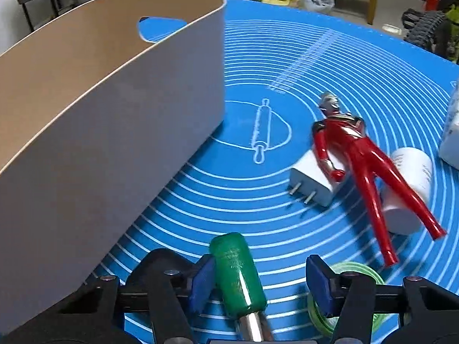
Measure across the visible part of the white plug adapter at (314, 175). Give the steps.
Actual size ≈ 3.6 cm
Edges: (295, 163), (337, 189)
Apparent size = √((337 − 295)² + (189 − 163)²) = 49 px
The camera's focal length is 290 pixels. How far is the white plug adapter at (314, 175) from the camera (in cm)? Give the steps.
Distance = focal length × actual size ÷ apparent size = 290 × 3.6 ÷ 49 = 21.3 cm
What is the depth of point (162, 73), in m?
0.149
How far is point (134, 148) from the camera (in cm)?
16.0
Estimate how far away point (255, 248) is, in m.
0.196
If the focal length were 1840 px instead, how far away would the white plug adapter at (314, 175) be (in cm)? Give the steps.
Distance = focal length × actual size ÷ apparent size = 1840 × 3.6 ÷ 49 = 135.2 cm
